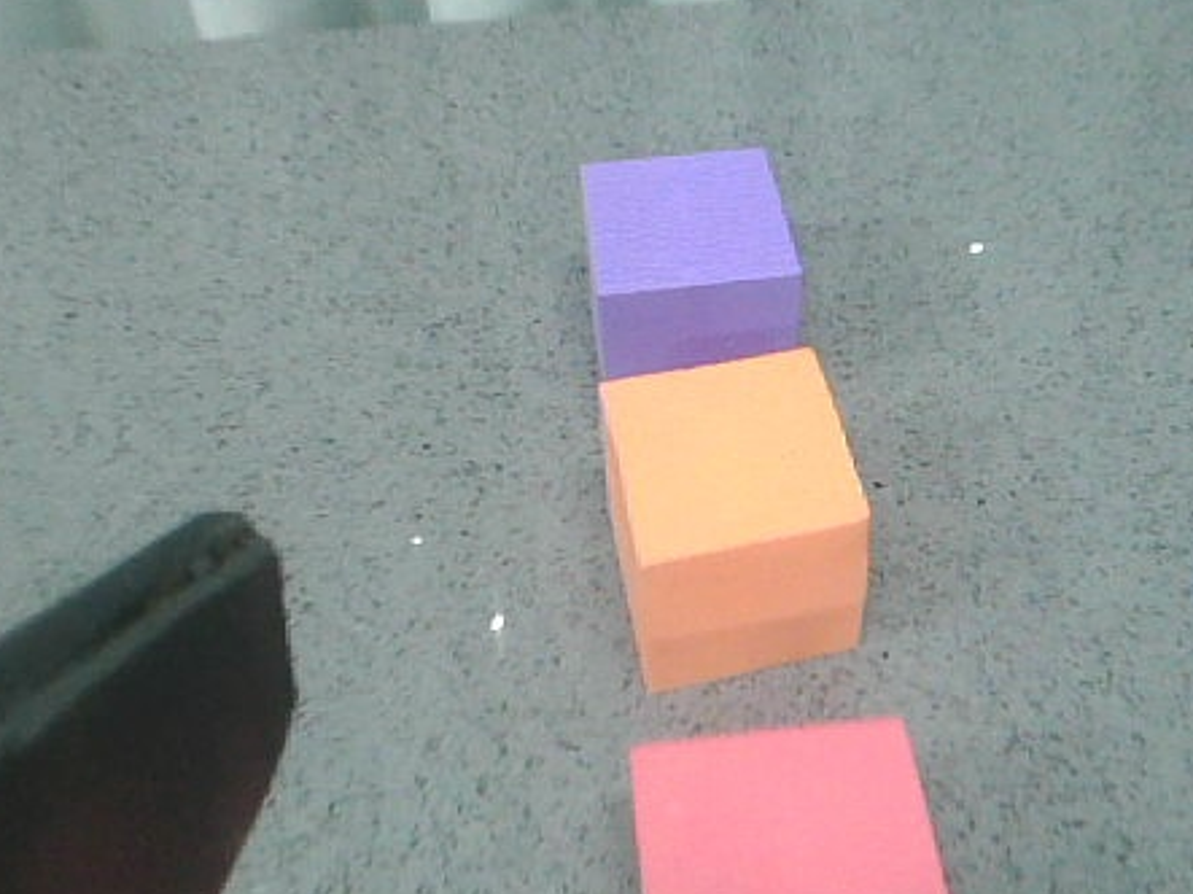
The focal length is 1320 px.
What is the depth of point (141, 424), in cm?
41.6
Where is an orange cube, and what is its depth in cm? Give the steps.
Position in the image: (741, 510)
Endpoints: (710, 363), (770, 664)
Apparent size = √((770 - 710)² + (664 - 363)²) = 307 px
Actual size ≈ 8.1 cm
Depth = focal length × actual size / apparent size = 1320 × 8.1 / 307 = 34.8 cm
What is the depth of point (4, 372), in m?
0.43
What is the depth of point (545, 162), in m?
0.51
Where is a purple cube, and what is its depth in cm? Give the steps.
Position in the image: (693, 254)
Endpoints: (590, 271), (796, 252)
Apparent size = √((796 - 590)² + (271 - 252)²) = 207 px
Actual size ≈ 6.1 cm
Depth = focal length × actual size / apparent size = 1320 × 6.1 / 207 = 38.9 cm
